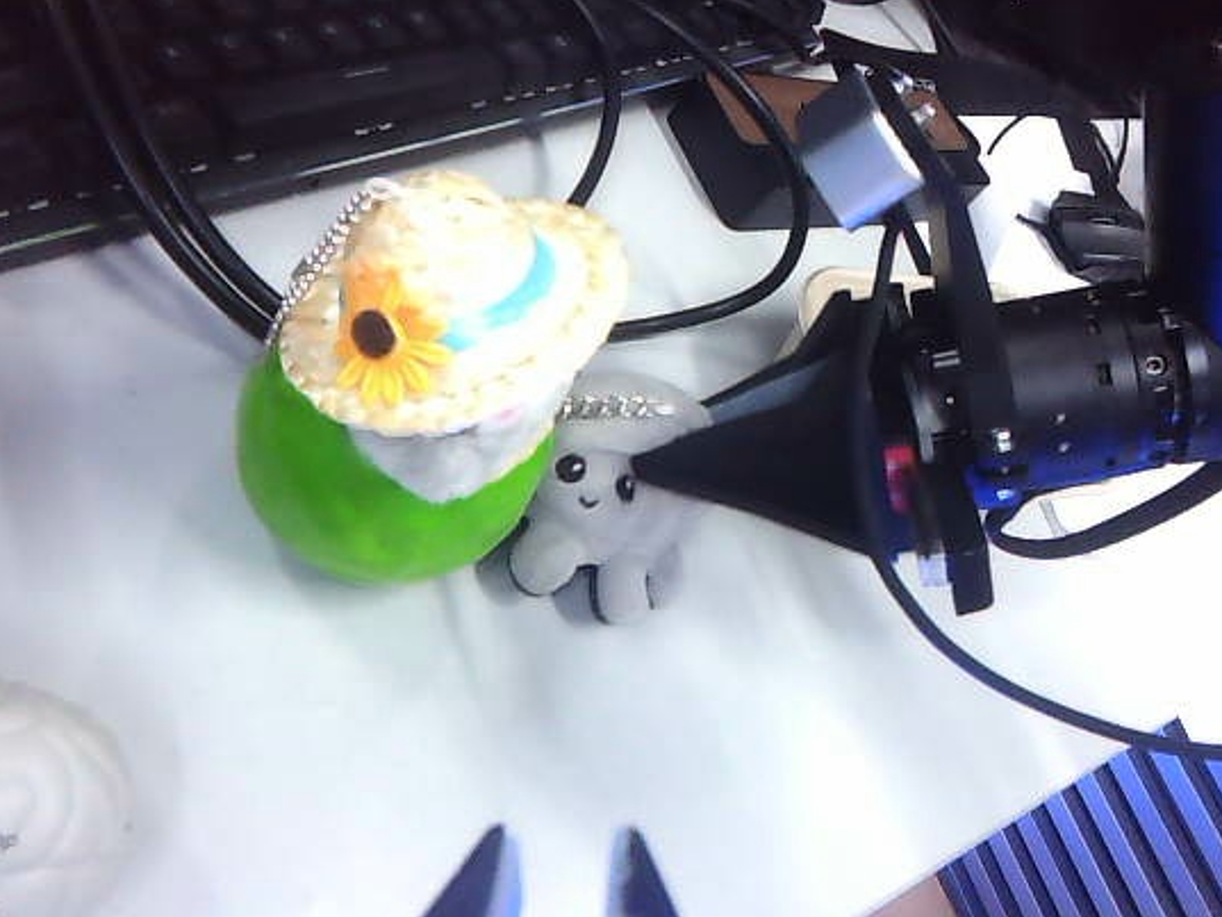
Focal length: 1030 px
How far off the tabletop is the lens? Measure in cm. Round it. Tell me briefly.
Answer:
The lens's height over the tabletop is 28 centimeters.
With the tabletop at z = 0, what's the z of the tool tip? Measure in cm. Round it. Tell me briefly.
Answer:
The fingertips are 19 centimeters off the tabletop.
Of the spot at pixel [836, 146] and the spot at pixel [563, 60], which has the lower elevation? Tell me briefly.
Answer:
The one that's lower is the spot at pixel [563, 60].
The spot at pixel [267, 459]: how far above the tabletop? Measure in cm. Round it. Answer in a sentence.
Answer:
Relative to the tabletop, the height of the spot at pixel [267, 459] is 5 centimeters.
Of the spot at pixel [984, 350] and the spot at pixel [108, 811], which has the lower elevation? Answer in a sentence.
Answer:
Of the spot at pixel [984, 350] and the spot at pixel [108, 811], the spot at pixel [108, 811] is lower.
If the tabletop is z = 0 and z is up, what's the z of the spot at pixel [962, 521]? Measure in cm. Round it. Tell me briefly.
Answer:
The spot at pixel [962, 521] is 13 centimeters above the tabletop.
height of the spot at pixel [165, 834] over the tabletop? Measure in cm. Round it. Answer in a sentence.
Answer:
Relative to the tabletop, the height of the spot at pixel [165, 834] is 0 centimeters.
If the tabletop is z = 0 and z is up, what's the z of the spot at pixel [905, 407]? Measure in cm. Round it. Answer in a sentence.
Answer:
Relative to the tabletop, the height of the spot at pixel [905, 407] is 12 centimeters.
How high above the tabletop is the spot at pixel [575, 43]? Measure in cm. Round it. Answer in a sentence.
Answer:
Measured up from the tabletop, the spot at pixel [575, 43] is at 3 centimeters.
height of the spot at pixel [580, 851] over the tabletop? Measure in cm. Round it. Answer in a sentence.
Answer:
Measured up from the tabletop, the spot at pixel [580, 851] is at 0 centimeters.
